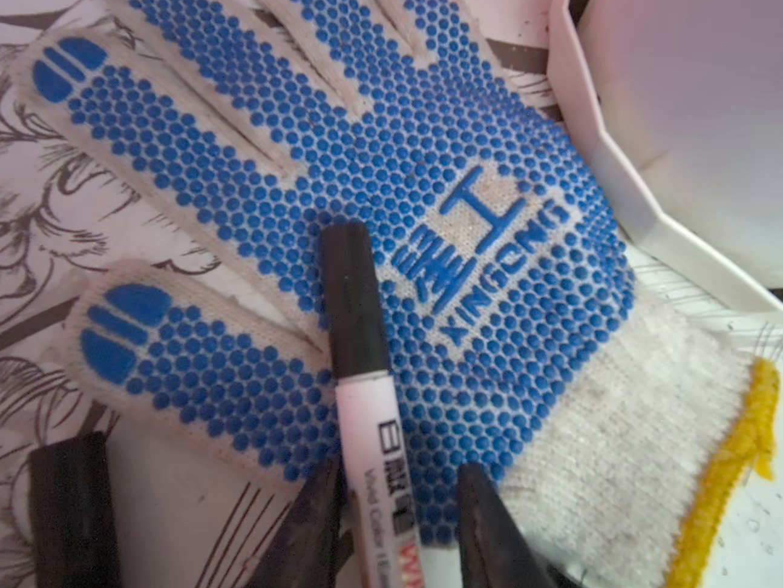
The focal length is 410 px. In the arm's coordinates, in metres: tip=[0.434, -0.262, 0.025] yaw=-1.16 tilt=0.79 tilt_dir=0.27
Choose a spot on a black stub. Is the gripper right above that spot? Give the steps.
Black stub: pixel (72, 525)
Where the gripper would land: (394, 488)
Gap right in the image ~ -0.066 m
Gap up in the image ~ -0.005 m
Image right, in the arm's axes = (cos(yaw), sin(yaw)) = (cos(-1.16), sin(-1.16)) = (0.399, -0.917)
Image up, in the arm's axes = (-sin(yaw), cos(yaw)) = (0.917, 0.399)
Move = gap right * image right + gap up * image up = -0.066 * (0.399, -0.917) + (-0.005) * (0.917, 0.399) = (-0.031, 0.059) m
New position = tip + move = (0.434, -0.262) + (-0.031, 0.059) = (0.403, -0.203) m
Length of the move = sqrt((-0.031)**2 + 0.059**2) = 0.067 m
Lined up (within 0.02 m)? 0.067 >= 0.02, so no
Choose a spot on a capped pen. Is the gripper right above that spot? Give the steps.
Capped pen: pixel (371, 438)
Where the gripper would land: (394, 488)
Gap right in the image ~ -0.007 m
Gap up in the image ~ 0.012 m
Image right, in the arm's axes = (cos(yaw), sin(yaw)) = (cos(-1.16), sin(-1.16)) = (0.399, -0.917)
Image up, in the arm's axes = (-sin(yaw), cos(yaw)) = (0.917, 0.399)
Move = gap right * image right + gap up * image up = -0.007 * (0.399, -0.917) + 0.012 * (0.917, 0.399) = (0.008, 0.011) m
New position = tip + move = (0.434, -0.262) + (0.008, 0.011) = (0.442, -0.251) m
Length of the move = sqrt(0.008**2 + 0.011**2) = 0.014 m
Lined up (within 0.02 m)? 0.014 < 0.02, so yes
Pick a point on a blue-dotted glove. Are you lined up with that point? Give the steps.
Blue-dotted glove: pixel (281, 149)
Where the gripper would land: (394, 488)
Gap right in the image ~ -0.032 m
Gap up in the image ~ 0.080 m
Image right, in the arm's axes = (cos(yaw), sin(yaw)) = (cos(-1.16), sin(-1.16)) = (0.399, -0.917)
Image up, in the arm's axes = (-sin(yaw), cos(yaw)) = (0.917, 0.399)
Move = gap right * image right + gap up * image up = -0.032 * (0.399, -0.917) + 0.080 * (0.917, 0.399) = (0.061, 0.061) m
New position = tip + move = (0.434, -0.262) + (0.061, 0.061) = (0.495, -0.201) m
Length of the move = sqrt(0.061**2 + 0.061**2) = 0.086 m
Lined up (within 0.02 m)? 0.086 >= 0.02, so no
